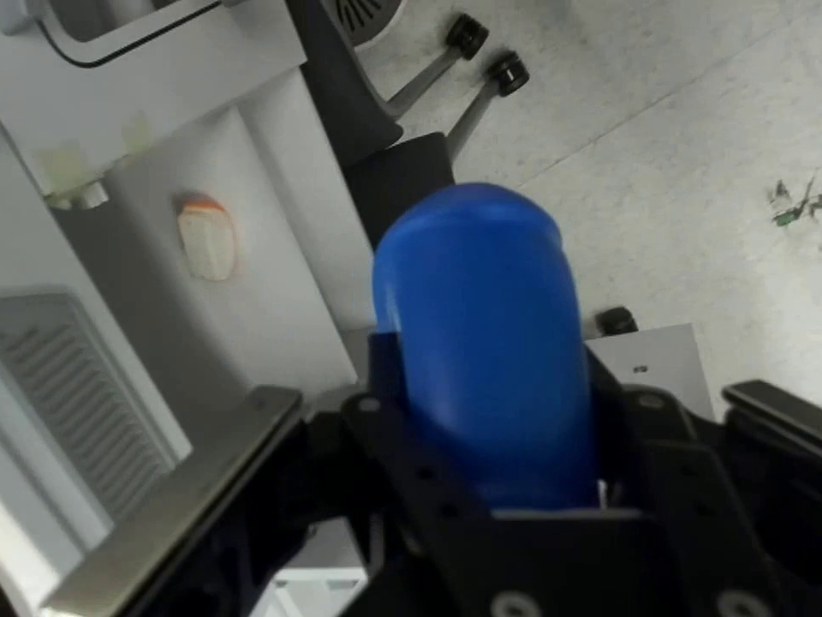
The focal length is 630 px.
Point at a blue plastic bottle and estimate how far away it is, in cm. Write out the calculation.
Position in the image: (473, 281)
Edge pixels: (403, 362), (582, 338)
Apparent size = √((582 − 403)² + (362 − 338)²) = 181 px
Actual size ≈ 3.9 cm
Depth = focal length × actual size / apparent size = 630 × 3.9 / 181 = 13.6 cm
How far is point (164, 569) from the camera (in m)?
0.085
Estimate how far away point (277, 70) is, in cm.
45.5
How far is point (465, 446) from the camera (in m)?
0.127
